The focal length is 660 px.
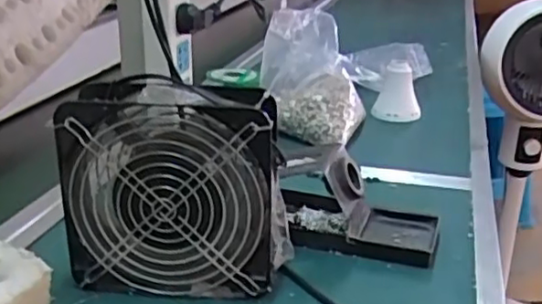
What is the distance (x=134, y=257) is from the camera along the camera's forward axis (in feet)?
1.567

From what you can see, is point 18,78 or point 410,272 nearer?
point 410,272

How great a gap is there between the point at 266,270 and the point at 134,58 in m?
0.306

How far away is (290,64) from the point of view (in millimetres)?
840

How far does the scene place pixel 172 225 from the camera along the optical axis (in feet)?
1.521

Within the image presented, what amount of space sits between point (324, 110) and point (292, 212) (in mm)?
179

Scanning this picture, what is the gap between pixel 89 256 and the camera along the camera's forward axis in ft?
1.600

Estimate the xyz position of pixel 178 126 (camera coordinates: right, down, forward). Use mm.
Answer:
(-61, -17, 436)

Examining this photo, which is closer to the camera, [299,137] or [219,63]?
[299,137]

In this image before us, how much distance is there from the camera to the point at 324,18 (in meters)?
0.795

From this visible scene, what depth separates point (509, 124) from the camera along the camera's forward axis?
54.81 inches

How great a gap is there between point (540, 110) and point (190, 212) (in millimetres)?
1068

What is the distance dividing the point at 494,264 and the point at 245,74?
15.49 inches

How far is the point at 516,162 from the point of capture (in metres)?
1.451

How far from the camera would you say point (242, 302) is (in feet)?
1.563

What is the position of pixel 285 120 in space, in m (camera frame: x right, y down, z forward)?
(0.017, -0.037, 0.780)

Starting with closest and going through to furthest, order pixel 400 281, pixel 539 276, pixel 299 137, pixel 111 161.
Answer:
pixel 111 161 → pixel 400 281 → pixel 299 137 → pixel 539 276

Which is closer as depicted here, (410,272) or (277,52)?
(410,272)

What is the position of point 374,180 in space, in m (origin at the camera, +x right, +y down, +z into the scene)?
(0.106, 0.029, 0.676)

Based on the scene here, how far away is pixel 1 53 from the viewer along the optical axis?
78.2cm

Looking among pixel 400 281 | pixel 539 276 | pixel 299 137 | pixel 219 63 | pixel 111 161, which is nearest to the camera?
pixel 111 161

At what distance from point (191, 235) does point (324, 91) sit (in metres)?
0.358

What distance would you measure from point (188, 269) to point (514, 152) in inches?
44.98
